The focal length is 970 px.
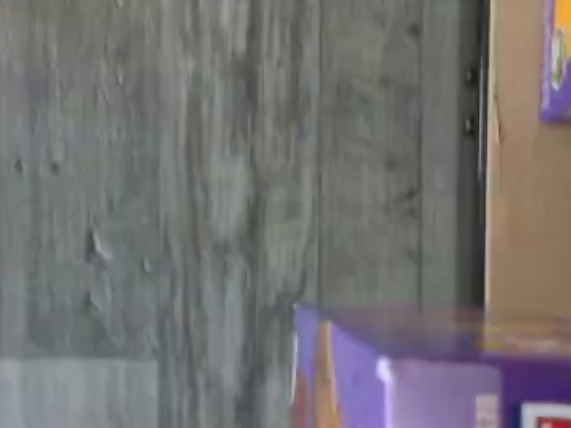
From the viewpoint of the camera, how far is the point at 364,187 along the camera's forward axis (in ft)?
1.500

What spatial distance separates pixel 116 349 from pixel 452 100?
19.6 cm

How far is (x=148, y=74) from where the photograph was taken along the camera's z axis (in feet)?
1.494

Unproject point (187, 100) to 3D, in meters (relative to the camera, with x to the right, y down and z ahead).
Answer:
(-0.046, -0.053, 0.455)

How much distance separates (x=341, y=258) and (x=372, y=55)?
0.096m

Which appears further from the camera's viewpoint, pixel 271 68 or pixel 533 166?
pixel 271 68

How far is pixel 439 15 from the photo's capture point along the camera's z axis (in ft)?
1.515

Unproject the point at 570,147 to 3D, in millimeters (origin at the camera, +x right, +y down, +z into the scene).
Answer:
(112, -26, 390)

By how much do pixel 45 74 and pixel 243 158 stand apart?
0.100 m

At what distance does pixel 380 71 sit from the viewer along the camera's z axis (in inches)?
18.10

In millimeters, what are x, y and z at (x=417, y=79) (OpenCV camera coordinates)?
(62, -63, 460)

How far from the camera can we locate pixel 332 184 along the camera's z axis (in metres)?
0.457

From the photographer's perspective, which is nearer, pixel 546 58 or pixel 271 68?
pixel 546 58

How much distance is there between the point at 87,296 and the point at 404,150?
0.164m

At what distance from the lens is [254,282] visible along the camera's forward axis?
0.453 metres

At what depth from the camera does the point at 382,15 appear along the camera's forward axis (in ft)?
1.512

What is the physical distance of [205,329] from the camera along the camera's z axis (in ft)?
1.478

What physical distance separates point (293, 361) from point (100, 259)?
102 millimetres

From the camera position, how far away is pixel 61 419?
0.446 metres

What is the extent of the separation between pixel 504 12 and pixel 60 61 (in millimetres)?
201

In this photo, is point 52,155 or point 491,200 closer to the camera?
point 491,200
